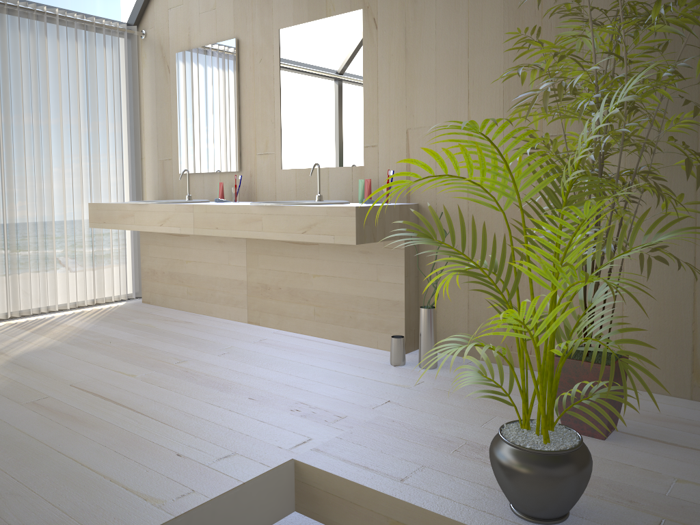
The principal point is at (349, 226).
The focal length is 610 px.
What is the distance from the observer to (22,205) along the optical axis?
4.01 meters

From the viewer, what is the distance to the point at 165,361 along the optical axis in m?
3.04

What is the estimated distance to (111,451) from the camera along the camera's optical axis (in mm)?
1992

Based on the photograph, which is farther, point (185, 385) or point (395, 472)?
point (185, 385)

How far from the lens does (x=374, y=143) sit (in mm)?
3334

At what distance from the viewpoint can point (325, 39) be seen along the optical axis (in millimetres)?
3521

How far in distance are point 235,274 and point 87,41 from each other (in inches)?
80.9

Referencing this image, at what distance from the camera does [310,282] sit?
11.5ft

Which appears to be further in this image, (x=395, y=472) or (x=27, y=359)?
(x=27, y=359)

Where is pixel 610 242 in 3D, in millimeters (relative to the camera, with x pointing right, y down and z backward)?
(682, 42, -1582)

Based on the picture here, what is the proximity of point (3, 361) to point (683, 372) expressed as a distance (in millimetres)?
3154

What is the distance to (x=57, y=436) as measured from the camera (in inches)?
83.4

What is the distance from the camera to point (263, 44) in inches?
151

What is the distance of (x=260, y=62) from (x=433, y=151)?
2704 mm

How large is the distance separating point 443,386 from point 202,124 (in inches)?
102

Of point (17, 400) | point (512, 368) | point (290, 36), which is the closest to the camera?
point (512, 368)

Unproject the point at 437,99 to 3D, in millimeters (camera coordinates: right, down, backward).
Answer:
(442, -643, -3070)

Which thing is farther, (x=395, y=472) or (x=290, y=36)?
(x=290, y=36)

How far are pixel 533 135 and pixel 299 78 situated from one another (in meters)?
1.93

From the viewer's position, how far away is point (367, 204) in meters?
3.12

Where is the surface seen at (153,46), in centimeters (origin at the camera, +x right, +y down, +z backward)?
(-149, -136, -459)

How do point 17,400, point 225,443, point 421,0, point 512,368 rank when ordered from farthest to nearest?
point 421,0 → point 17,400 → point 225,443 → point 512,368

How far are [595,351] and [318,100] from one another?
2.55m
